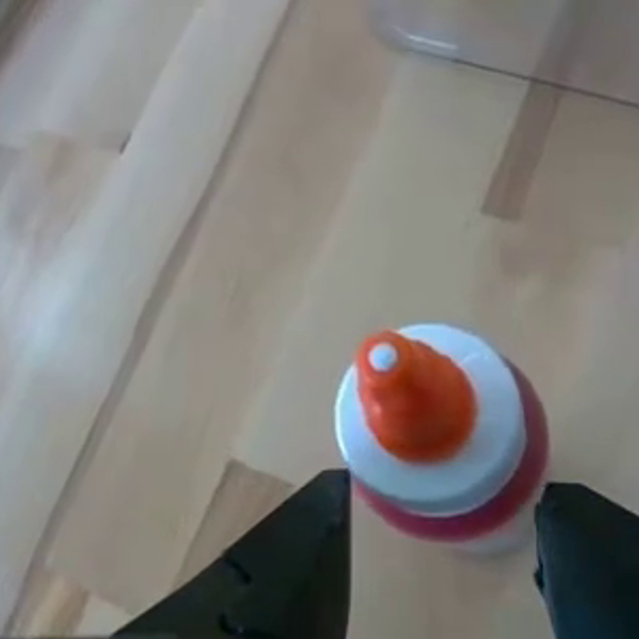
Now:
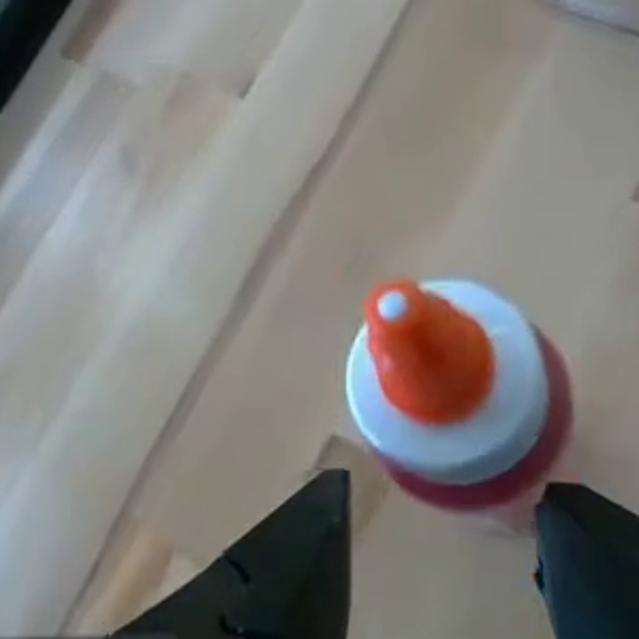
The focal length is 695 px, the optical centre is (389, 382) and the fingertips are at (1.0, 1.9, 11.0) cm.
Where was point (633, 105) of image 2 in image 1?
[473, 129]
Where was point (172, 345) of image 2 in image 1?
[72, 393]
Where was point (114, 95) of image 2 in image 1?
out of view
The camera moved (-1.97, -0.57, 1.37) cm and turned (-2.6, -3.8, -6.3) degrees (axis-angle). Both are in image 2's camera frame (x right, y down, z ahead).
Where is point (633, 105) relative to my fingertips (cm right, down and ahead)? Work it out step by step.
Same point in image 1: (473, 129)
Lens distortion: small
Without the rotation = (473, 129) rotated by (2.6, 3.8, 6.3) degrees = (552, 103)
Shift in x = 552 - 633 = -81 px
Pixels from centre = 552 - 389 = 163 px
Depth = (focal length · move right - pixels from centre · move ahead) / shift = (695 · (-1.97) - 163 · 1.37) / (-81) = (-1369.15 - 223.31) / (-81) = -1592.46 / (-81) = 19.7 cm
Right of the camera = (x - centre x) · depth / focal length = (633 - 389) · 19.7 / 695 = 6.9 cm
Down from the camera = (y - centre y) · depth / focal length = (105 - 382) · 19.7 / 695 = -7.9 cm
From the fingertips = (right, down, depth) - fingertips = (6.9, -7.9, 19.7) - (1.0, 1.9, 11.0) = (5.9, -9.8, 8.7) cm
Between the fingers? no
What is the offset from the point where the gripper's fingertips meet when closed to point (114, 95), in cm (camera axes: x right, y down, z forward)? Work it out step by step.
Same point in image 1: out of view, so can't triangulate
Depth ≈ 25.2 cm
Right of the camera ≈ -10.1 cm
Down from the camera ≈ -10.6 cm
From the fingertips = (right, down, depth) - fingertips = (-10.1, -10.6, 25.2) - (1.0, 1.9, 11.0) = (-11.1, -12.5, 14.2) cm
Between the fingers? no
